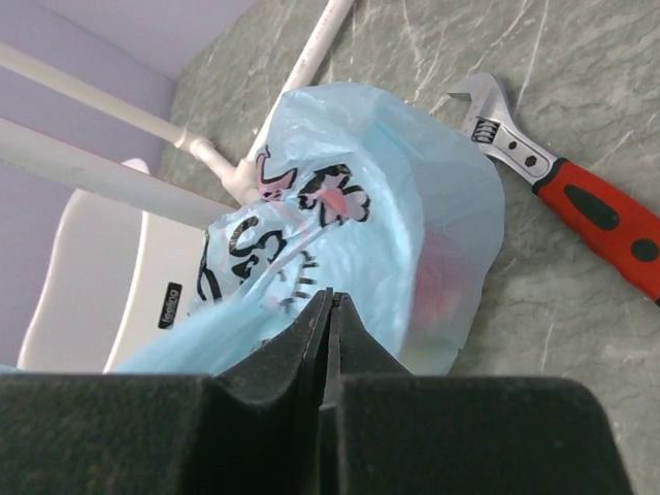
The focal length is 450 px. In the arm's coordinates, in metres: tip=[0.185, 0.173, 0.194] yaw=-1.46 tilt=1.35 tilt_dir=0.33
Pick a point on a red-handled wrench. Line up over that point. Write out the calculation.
Red-handled wrench: pixel (626, 232)
Where the gripper would land: (556, 357)
Gap right in the image ≈ 0.055 m
Gap up in the image ≈ 0.061 m
Image right, in the arm's axes = (cos(yaw), sin(yaw)) = (cos(-1.46), sin(-1.46)) = (0.111, -0.994)
Image up, in the arm's axes = (-sin(yaw), cos(yaw)) = (0.994, 0.111)
Move = gap right * image right + gap up * image up = 0.055 * (0.111, -0.994) + 0.061 * (0.994, 0.111) = (0.067, -0.048) m
Target = tip + move = (0.185, 0.173) + (0.067, -0.048) = (0.252, 0.125) m
Distance to move = sqrt(0.067^2 + (-0.048)^2) = 0.082 m
Already lined up (within 0.02 m)? 0.082 >= 0.02, so no
